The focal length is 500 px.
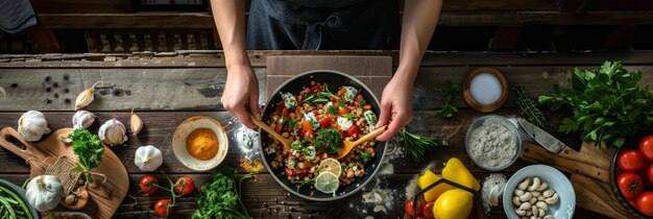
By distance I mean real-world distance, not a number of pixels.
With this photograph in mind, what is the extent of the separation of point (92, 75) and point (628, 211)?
8.64 feet

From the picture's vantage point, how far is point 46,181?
6.98 ft

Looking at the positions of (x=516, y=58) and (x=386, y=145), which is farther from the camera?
(x=516, y=58)

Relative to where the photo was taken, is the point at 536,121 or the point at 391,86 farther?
the point at 536,121

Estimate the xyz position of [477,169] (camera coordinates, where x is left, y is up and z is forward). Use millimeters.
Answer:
(-725, -288, 2400)

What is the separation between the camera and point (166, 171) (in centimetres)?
239

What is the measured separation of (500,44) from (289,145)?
214cm

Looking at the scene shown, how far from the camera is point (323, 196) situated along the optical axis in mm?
2209

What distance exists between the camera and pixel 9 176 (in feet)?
7.80

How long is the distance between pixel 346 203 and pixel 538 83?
115 cm

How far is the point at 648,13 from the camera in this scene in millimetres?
3344

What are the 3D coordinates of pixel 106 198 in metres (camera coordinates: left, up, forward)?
(1.02, -0.41, 2.32)

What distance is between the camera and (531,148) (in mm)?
2375

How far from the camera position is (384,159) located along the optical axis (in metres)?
2.33

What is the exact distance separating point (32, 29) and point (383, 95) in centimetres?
262

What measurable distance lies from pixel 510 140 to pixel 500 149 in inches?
2.7

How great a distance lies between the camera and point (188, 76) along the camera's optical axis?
2.50 meters

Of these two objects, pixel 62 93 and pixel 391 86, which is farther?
pixel 62 93

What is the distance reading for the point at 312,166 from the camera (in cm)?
223

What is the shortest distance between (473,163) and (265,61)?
114cm

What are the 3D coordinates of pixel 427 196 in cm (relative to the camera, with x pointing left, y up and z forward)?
(-45, -39, 224)
